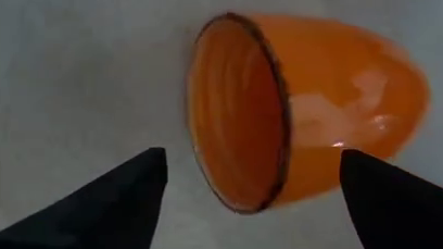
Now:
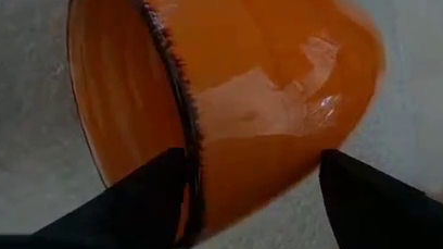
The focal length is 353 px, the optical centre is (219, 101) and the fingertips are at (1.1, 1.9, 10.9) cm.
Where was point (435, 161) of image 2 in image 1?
out of view
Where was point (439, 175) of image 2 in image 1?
out of view
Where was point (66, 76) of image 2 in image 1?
[182, 91]
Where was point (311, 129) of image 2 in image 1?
[365, 138]
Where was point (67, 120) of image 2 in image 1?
[177, 123]
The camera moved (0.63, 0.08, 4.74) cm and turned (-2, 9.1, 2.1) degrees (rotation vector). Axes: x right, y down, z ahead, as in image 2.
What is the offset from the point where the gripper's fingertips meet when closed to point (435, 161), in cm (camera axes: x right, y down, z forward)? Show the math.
In image 1: out of view, so can't triangulate
Depth by eye: about 26.4 cm
Right of the camera = (x - centre x) * depth / focal length = (435 - 219) * 26.4 / 353 = 16.2 cm
Down from the camera = (y - centre y) * depth / focal length = (161 - 101) * 26.4 / 353 = 4.5 cm
Offset = (right, down, depth) - fingertips = (16.2, 4.5, 26.4) - (1.1, 1.9, 10.9) = (15.1, 2.6, 15.5) cm
Between the fingers? no
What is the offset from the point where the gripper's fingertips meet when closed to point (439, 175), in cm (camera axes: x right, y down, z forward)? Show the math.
In image 1: out of view, so can't triangulate
Depth by eye: about 26.9 cm
Right of the camera = (x - centre x) * depth / focal length = (439 - 219) * 26.9 / 353 = 16.8 cm
Down from the camera = (y - centre y) * depth / focal length = (175 - 101) * 26.9 / 353 = 5.6 cm
Offset = (right, down, depth) - fingertips = (16.8, 5.6, 26.9) - (1.1, 1.9, 10.9) = (15.7, 3.7, 16.0) cm
Between the fingers? no
